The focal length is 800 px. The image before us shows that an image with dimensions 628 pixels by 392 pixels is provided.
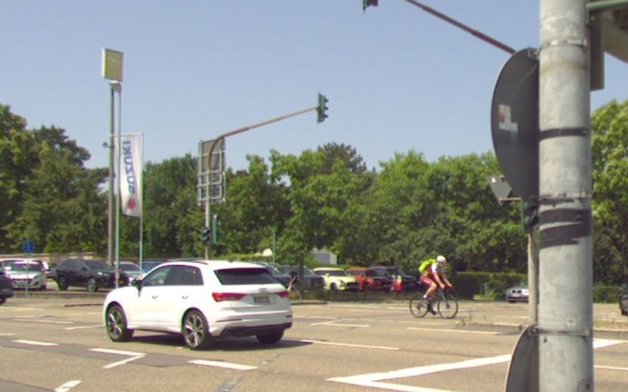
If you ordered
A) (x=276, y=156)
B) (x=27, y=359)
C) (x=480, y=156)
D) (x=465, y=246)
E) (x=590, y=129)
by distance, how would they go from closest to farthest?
1. (x=590, y=129)
2. (x=27, y=359)
3. (x=276, y=156)
4. (x=465, y=246)
5. (x=480, y=156)

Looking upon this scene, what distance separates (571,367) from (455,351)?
2773 mm

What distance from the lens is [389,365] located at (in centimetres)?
1169

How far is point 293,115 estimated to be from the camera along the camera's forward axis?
1094 inches

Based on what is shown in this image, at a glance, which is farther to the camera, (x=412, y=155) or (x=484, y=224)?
(x=412, y=155)

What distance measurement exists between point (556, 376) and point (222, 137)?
21.7 m

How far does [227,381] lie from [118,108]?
1235 inches

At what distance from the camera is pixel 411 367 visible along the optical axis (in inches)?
452

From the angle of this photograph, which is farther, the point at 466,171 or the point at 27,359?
the point at 466,171

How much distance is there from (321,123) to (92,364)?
15516 mm

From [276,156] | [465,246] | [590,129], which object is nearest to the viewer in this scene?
[590,129]

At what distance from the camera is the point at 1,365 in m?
13.1

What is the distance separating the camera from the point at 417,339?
15929 millimetres

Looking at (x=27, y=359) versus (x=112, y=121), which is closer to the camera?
(x=27, y=359)

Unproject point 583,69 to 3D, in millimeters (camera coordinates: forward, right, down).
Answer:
(2783, 954, -438)

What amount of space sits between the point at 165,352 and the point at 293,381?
15.6 ft

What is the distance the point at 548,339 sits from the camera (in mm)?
15472

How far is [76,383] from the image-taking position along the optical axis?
10.4 metres

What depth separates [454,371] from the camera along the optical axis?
10926 mm

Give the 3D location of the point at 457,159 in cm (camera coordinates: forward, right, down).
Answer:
(5147, 931, -229)

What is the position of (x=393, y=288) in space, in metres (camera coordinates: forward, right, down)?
(46.99, 4.70, 5.32)

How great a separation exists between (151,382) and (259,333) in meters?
3.24

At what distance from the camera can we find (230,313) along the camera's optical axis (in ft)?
44.9
